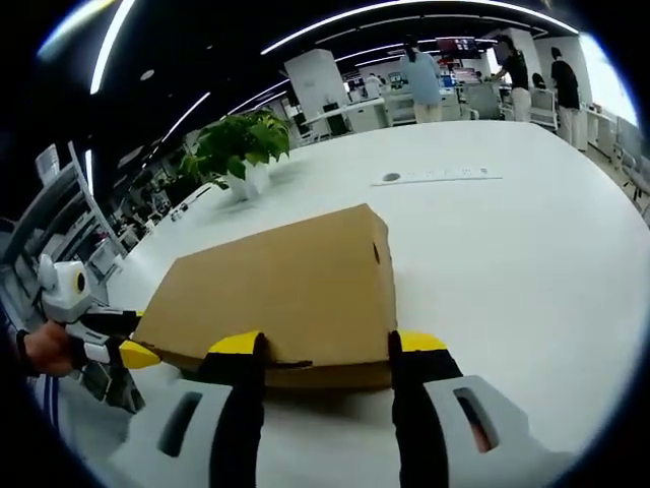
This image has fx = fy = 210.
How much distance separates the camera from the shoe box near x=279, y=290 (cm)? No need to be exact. 15 cm
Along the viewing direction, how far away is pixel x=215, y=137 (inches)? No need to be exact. 19 in
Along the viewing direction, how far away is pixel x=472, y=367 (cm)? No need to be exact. 13 cm
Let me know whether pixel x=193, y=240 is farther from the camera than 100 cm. no
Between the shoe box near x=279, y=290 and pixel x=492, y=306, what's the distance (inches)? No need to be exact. 8 in
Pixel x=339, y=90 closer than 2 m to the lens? no
